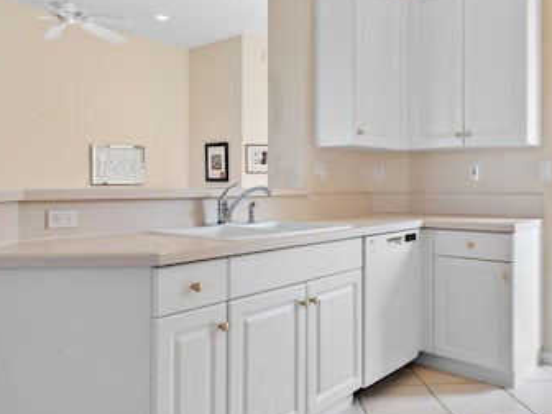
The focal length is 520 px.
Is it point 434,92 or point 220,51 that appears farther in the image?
point 220,51

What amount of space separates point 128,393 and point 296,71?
6.61 ft

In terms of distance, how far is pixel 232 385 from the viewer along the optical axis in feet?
5.76

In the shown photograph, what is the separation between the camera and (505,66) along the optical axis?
286 cm

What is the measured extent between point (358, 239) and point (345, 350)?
1.62ft

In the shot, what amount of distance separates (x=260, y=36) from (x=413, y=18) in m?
4.24

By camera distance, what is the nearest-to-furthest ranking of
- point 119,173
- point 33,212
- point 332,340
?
point 33,212, point 332,340, point 119,173

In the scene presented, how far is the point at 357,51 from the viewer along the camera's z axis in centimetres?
287

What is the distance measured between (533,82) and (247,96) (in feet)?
15.2

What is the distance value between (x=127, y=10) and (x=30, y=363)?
552 centimetres

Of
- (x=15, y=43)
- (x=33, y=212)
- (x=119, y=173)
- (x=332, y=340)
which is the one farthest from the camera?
(x=119, y=173)

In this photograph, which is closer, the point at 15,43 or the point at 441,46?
the point at 441,46

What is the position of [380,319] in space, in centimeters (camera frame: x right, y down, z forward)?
(50, 54, 252)

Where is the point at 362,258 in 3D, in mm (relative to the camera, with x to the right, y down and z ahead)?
(396, 236, 2386)

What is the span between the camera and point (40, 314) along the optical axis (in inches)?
58.2

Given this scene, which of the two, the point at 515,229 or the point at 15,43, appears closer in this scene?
the point at 515,229

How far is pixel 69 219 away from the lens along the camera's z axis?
6.29 ft

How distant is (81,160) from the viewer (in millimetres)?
6423

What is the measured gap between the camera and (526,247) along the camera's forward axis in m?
2.74

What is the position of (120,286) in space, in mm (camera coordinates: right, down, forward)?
(-447, 229, 1513)

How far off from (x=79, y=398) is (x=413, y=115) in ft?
8.28

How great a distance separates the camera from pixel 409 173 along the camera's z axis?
141 inches

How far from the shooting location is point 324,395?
7.13 feet
